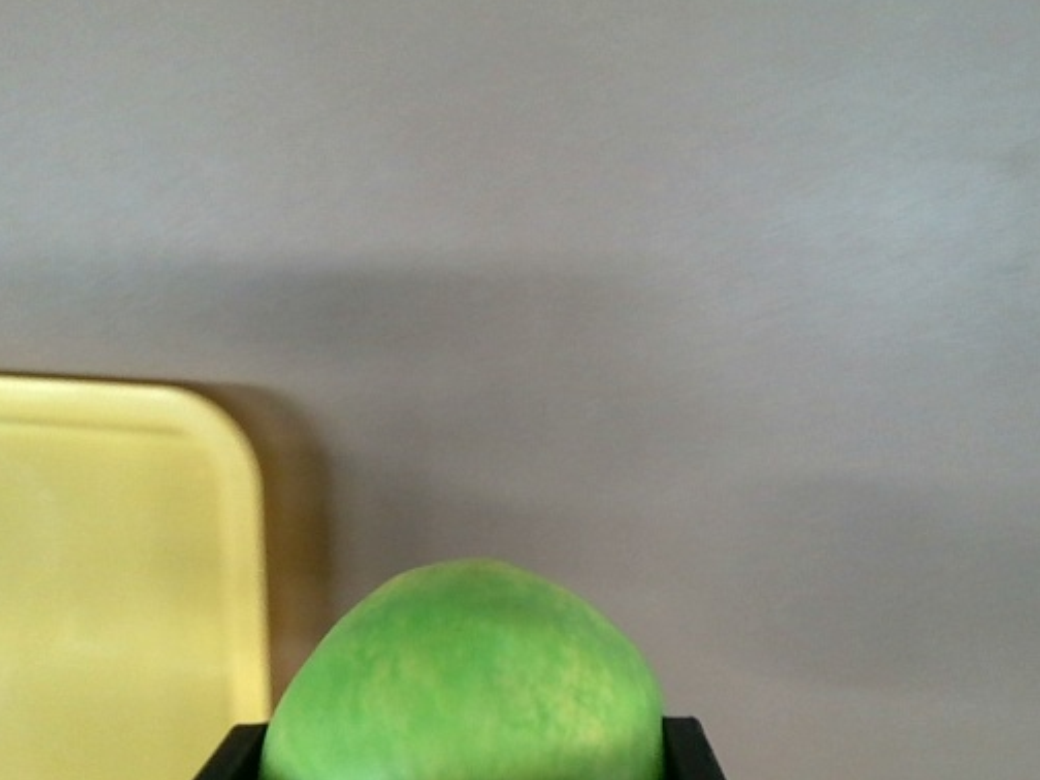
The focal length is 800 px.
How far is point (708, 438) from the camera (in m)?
0.294
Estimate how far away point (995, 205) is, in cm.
26.2
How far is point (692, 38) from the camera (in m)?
0.262
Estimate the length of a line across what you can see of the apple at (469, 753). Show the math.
True size ≈ 6.9 cm
Edge pixels: (263, 753), (661, 753)
Size in pixels = 661 − 263 = 398 px
